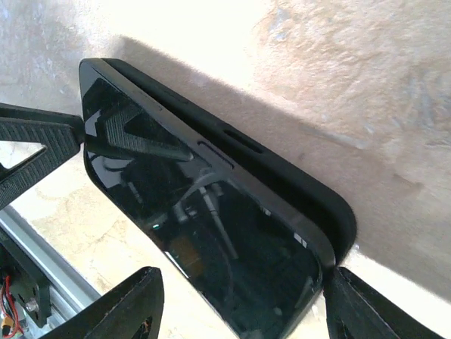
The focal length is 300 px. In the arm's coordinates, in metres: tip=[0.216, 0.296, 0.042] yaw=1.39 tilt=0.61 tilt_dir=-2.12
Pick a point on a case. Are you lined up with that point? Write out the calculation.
Case: at (303, 189)
Going straight down, the gripper lands at: (257, 272)
Gap right in the image ≈ 0.008 m
Gap up in the image ≈ 0.027 m
Image right, in the arm's axes = (cos(yaw), sin(yaw)) = (cos(1.39), sin(1.39)) = (0.180, 0.984)
Image up, in the arm's axes = (-sin(yaw), cos(yaw)) = (-0.984, 0.180)
Move = gap right × image right + gap up × image up = 0.008 × (0.180, 0.984) + 0.027 × (-0.984, 0.180) = (-0.025, 0.013) m
Goal = tip + move = (0.216, 0.296) + (-0.025, 0.013) = (0.191, 0.309) m
Distance to move = √((-0.025)² + 0.013²) = 0.028 m
Lined up (within 0.02 m)? 0.028 ≥ 0.02, so no
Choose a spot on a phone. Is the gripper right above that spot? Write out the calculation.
Phone: at (212, 220)
Going straight down, the gripper lands at: (257, 272)
Gap right in the image ≈ -0.020 m
Gap up in the image ≈ 0.015 m
Image right, in the arm's axes = (cos(yaw), sin(yaw)) = (cos(1.39), sin(1.39)) = (0.180, 0.984)
Image up, in the arm's axes = (-sin(yaw), cos(yaw)) = (-0.984, 0.180)
Move = gap right × image right + gap up × image up = -0.020 × (0.180, 0.984) + 0.015 × (-0.984, 0.180) = (-0.018, -0.017) m
Goal = tip + move = (0.216, 0.296) + (-0.018, -0.017) = (0.198, 0.279) m
Distance to move = √((-0.018)² + (-0.017)²) = 0.025 m
Lined up (within 0.02 m)? 0.025 ≥ 0.02, so no
